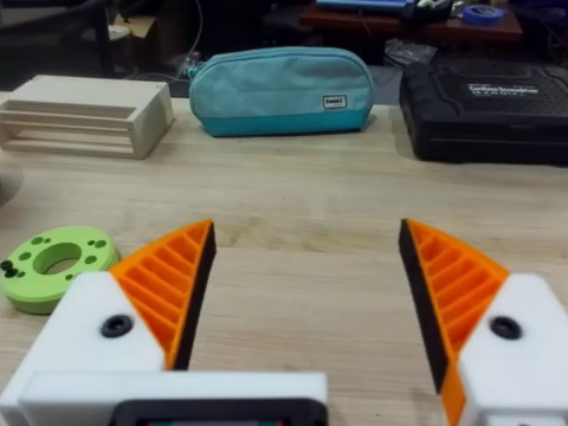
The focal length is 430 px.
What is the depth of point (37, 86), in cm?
56.2
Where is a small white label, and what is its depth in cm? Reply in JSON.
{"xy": [335, 101], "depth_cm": 56.0}
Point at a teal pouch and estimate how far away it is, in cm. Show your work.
Pixel: (279, 90)
Edge pixels: (189, 94), (371, 87)
Size in the image = √((371 − 189)² + (94 − 87)²) = 182 px
Real size ≈ 23.5 cm
Distance = focal length × real size / size in the image = 430 × 23.5 / 182 = 55.5 cm
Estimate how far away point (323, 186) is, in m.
0.482
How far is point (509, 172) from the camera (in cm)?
50.6
